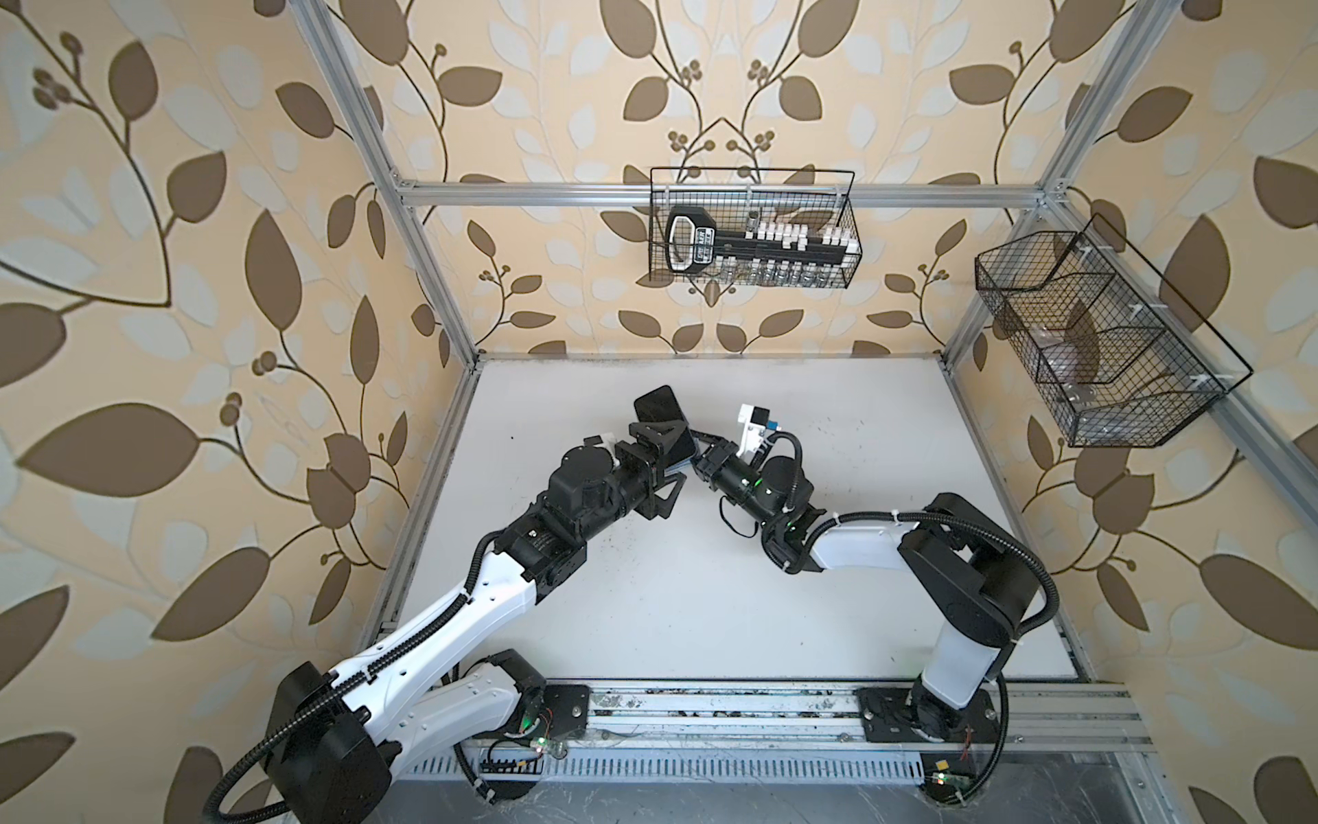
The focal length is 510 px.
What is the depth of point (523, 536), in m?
0.561
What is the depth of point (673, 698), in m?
0.773
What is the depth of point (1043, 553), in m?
0.955
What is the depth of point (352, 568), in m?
0.845
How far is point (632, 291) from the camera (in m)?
1.113
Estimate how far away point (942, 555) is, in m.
0.492
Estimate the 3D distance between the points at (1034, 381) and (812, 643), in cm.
53.4
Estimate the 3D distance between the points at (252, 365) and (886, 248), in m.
1.081
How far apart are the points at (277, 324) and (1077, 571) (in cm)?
131.6
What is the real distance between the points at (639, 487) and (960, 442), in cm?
77.5
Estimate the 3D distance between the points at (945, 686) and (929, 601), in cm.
19.7
